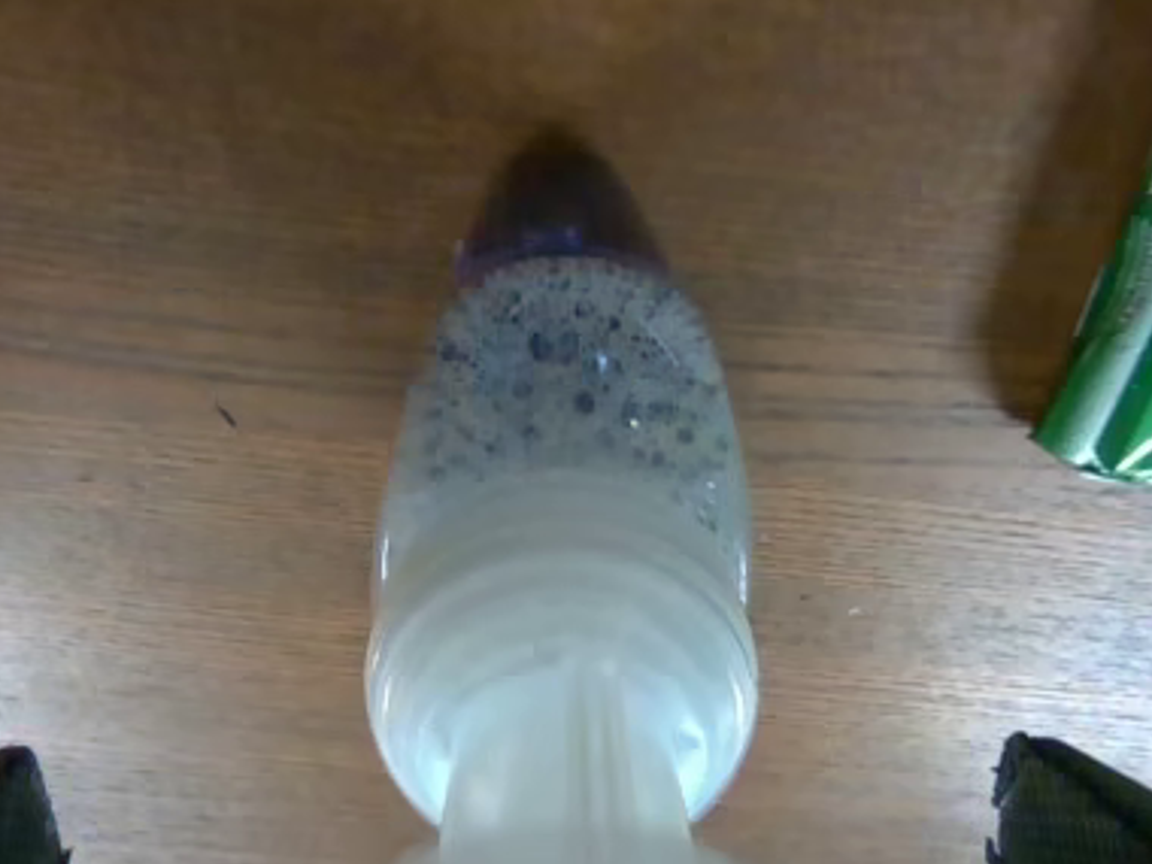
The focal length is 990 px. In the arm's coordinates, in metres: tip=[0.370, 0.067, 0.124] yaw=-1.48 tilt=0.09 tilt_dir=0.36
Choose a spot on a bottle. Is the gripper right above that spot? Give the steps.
Bottle: at (565, 653)
Spot straight below the gripper: (548, 379)
Gap right in the image: about 0.003 m
Gap up in the image: about 0.015 m, ignoring height (the point only appears below the landing spot because of the viewpoint)
Image right, in the arm's axes = (cos(yaw), sin(yaw)) = (cos(-1.48), sin(-1.48)) = (0.091, -0.996)
Image up, in the arm's axes = (-sin(yaw), cos(yaw)) = (0.996, 0.091)
Move = gap right * image right + gap up * image up = 0.003 * (0.091, -0.996) + 0.015 * (0.996, 0.091) = (0.015, -0.002) m
Target = tip + move = (0.370, 0.067) + (0.015, -0.002) = (0.385, 0.065) m
Distance to move = sqrt(0.015^2 + (-0.002)^2) = 0.015 m
Lined up (within 0.02 m)? 0.015 < 0.02, so yes
